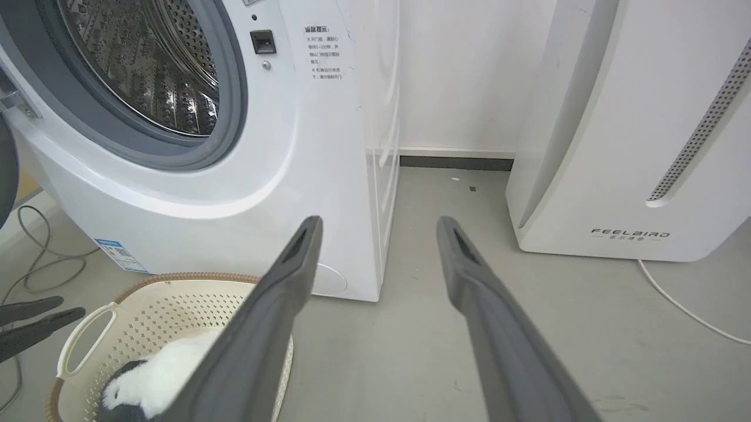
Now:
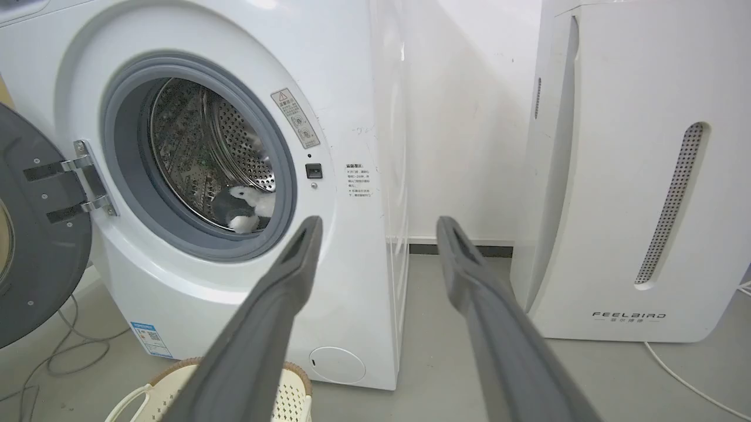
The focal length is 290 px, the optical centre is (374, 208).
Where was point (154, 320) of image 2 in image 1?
[116, 236]
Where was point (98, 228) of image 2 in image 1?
[20, 133]
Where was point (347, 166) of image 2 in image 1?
[307, 31]
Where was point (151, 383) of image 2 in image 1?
[116, 301]
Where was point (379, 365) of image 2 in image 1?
[361, 280]
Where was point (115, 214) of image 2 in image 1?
[36, 116]
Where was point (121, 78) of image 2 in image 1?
out of view
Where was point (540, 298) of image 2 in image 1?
[538, 213]
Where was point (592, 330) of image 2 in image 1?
[586, 247]
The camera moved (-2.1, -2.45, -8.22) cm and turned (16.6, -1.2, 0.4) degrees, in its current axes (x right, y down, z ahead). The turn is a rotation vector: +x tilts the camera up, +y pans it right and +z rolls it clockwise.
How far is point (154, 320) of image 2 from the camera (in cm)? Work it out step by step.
Match in image 1: (116, 236)
Lens distortion: too large to triangulate
Depth by eye ≈ 60.9 cm
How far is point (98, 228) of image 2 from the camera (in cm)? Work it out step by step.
Match in image 1: (20, 133)
Lens distortion: too large to triangulate
Depth by eye ≈ 52.0 cm
